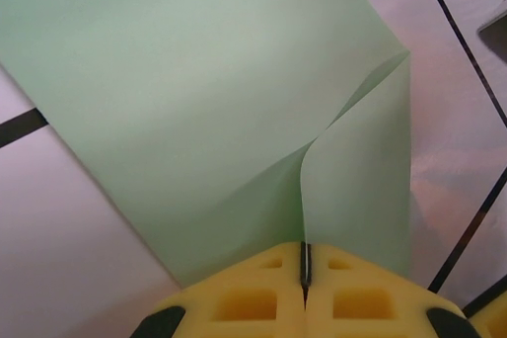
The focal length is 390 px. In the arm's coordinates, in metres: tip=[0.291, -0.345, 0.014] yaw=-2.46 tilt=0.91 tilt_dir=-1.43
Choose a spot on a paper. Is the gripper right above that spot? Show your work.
Paper: pixel (184, 60)
Where the gripper would land: (293, 262)
Offset right in the picture ≈ -0.031 m
Offset up in the picture ≈ 0.047 m
Picture right, in the arm's axes = (cos(yaw), sin(yaw)) = (cos(-2.46), sin(-2.46)) = (-0.777, -0.630)
Picture up, in the arm's axes = (-sin(yaw), cos(yaw)) = (0.630, -0.777)
Move = offset right · picture right + offset up · picture up = -0.031 · (-0.777, -0.630) + 0.047 · (0.630, -0.777) = (0.054, -0.017) m
Goal = tip + move = (0.291, -0.345) + (0.054, -0.017) = (0.345, -0.362) m
Length of the move = √(0.054² + (-0.017)²) = 0.057 m
Lined up (within 0.02 m)? 0.057 ≥ 0.02, so no
